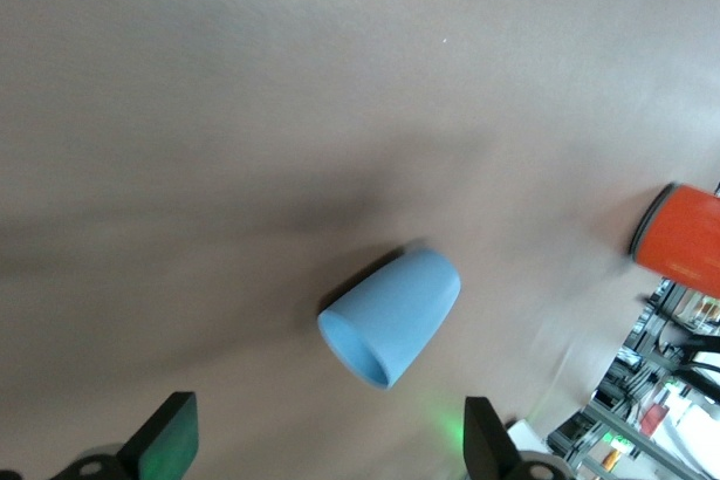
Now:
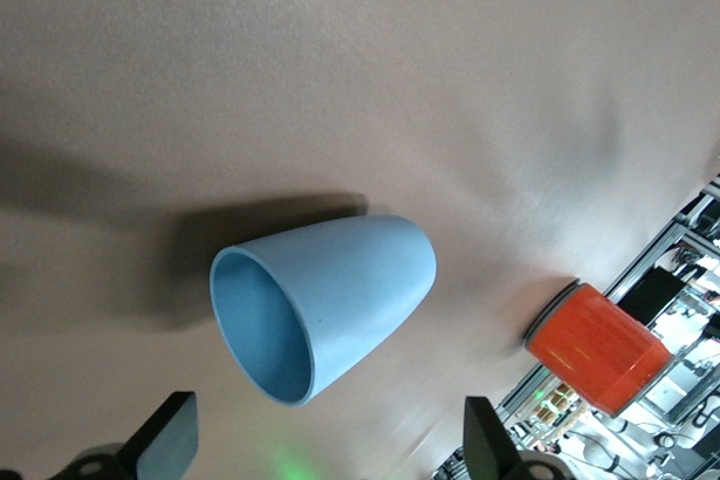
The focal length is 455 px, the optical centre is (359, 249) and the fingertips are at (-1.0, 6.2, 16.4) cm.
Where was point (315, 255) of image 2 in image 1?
[373, 300]
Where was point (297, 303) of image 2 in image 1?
[367, 334]
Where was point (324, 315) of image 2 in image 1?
[385, 335]
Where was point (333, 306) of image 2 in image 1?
[388, 328]
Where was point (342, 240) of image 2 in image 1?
[388, 281]
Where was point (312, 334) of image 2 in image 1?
[379, 350]
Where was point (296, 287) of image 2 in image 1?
[364, 325]
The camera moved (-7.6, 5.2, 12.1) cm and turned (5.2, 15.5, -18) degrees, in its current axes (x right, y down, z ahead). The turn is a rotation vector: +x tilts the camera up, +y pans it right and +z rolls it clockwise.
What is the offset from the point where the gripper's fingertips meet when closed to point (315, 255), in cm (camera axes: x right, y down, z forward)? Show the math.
Match in image 1: (373, 300)
Lens distortion: small
Without the rotation = (373, 300) rotated by (-5.2, -15.5, 18) degrees = (225, 326)
Parallax in x = 225 - 315 = -90 px
Pixels from centre = 225 - 359 = -134 px
Depth = (focal length × move right - pixels from centre × move ahead) / parallax = (455 × (-7.6) - (-134) × 12.1) / (-90) = (-3458 - (-1621.4)) / (-90) = -1836.6 / (-90) = 20.4 cm
Right of the camera = (x - centre x) × depth / focal length = (315 - 359) × 20.4 / 455 = -2.0 cm
Down from the camera = (y - centre y) × depth / focal length = (255 - 249) × 20.4 / 455 = 0.3 cm
Offset = (right, down, depth) - fingertips = (-2.0, 0.3, 20.4) - (-1.0, 6.2, 16.4) = (-1.0, -5.9, 4.0) cm
Between the fingers? no
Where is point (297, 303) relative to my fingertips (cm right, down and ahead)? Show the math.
Match in image 1: (367, 334)
Lens distortion: small
Without the rotation = (367, 334) rotated by (-5.2, -15.5, 18) degrees = (206, 360)
Parallax in x = 206 - 297 = -91 px
Pixels from centre = 206 - 359 = -153 px
Depth = (focal length × move right - pixels from centre × move ahead) / parallax = (455 × (-7.6) - (-153) × 12.1) / (-91) = (-3458 - (-1851.3)) / (-91) = -1606.7 / (-91) = 17.7 cm
Right of the camera = (x - centre x) × depth / focal length = (297 - 359) × 17.7 / 455 = -2.4 cm
Down from the camera = (y - centre y) × depth / focal length = (303 - 249) × 17.7 / 455 = 2.1 cm
Offset = (right, down, depth) - fingertips = (-2.4, 2.1, 17.7) - (-1.0, 6.2, 16.4) = (-1.4, -4.1, 1.3) cm
Between the fingers? no
